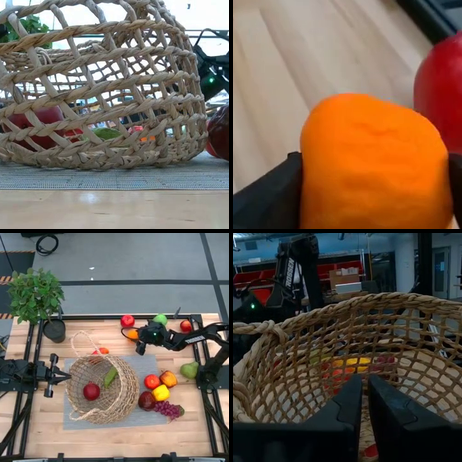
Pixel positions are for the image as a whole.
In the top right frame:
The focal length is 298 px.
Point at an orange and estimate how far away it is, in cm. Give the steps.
Position in the image: (372, 176)
Endpoints: (302, 185), (449, 185)
Size in pixels = 449 - 302 = 147 px
Actual size ≈ 4.7 cm
Distance from the camera = focal length × actual size / size in pixels = 298 × 4.7 / 147 = 9.5 cm
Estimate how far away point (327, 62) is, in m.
0.23
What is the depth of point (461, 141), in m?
0.16
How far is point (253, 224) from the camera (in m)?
0.06
